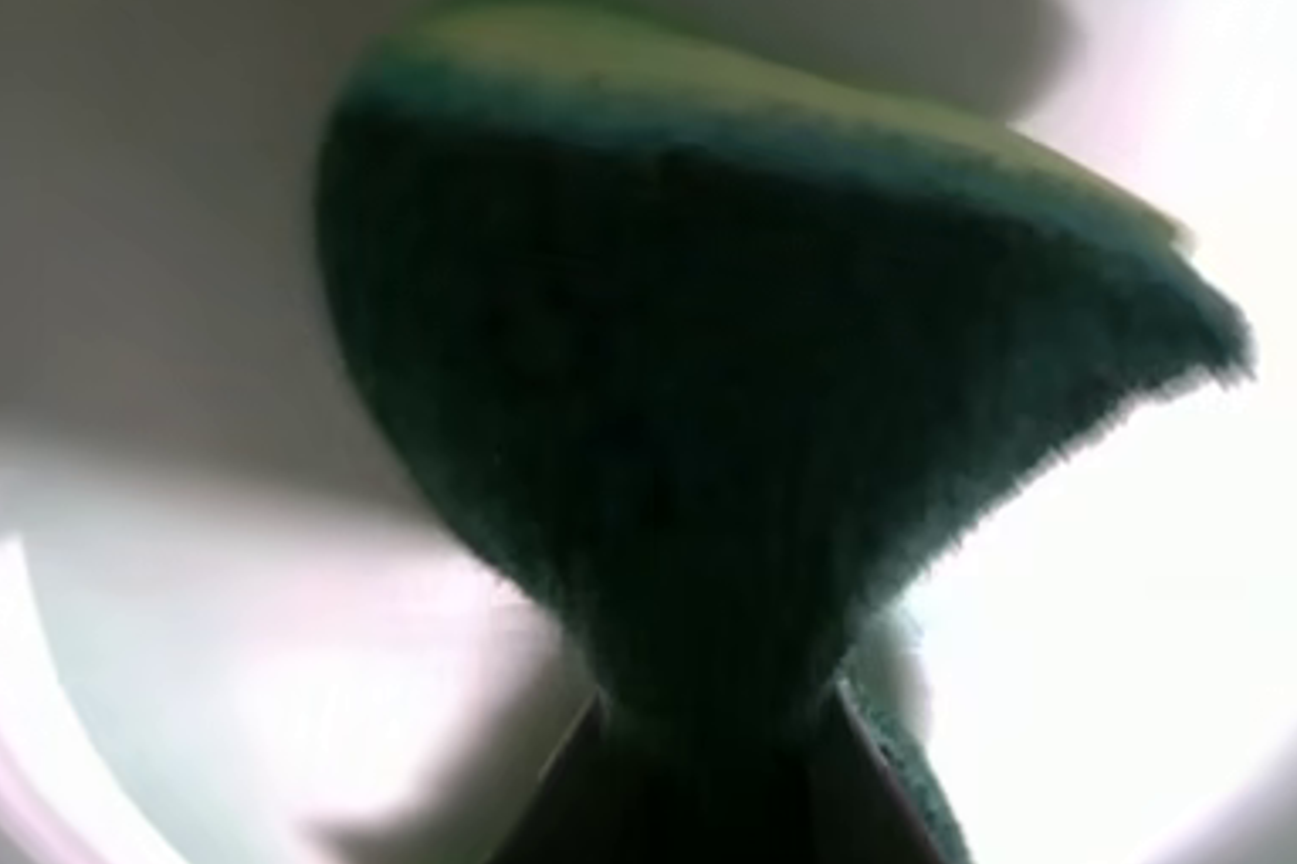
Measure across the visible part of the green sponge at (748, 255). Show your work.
Physical size ≈ 5.9 cm
Endpoints: (428, 500), (939, 110)
Size in pixels = √((939 − 428)² + (500 − 110)²) = 643 px
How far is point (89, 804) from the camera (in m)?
0.111
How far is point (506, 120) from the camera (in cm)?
8.9
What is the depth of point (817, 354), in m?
0.091
